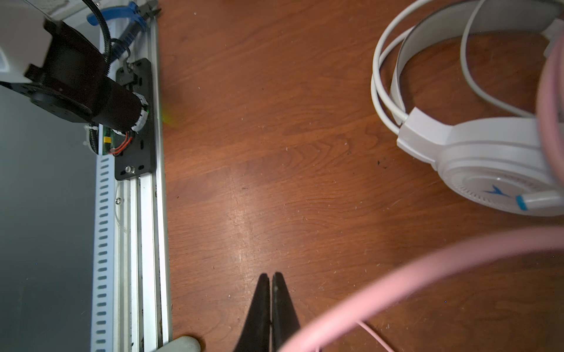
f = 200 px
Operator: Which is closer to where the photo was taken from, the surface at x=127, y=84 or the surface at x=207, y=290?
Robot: surface at x=207, y=290
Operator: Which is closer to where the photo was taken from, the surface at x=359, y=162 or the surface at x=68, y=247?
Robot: surface at x=359, y=162
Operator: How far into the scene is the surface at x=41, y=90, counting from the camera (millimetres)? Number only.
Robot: 199
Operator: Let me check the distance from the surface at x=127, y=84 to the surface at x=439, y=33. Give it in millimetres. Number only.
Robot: 453
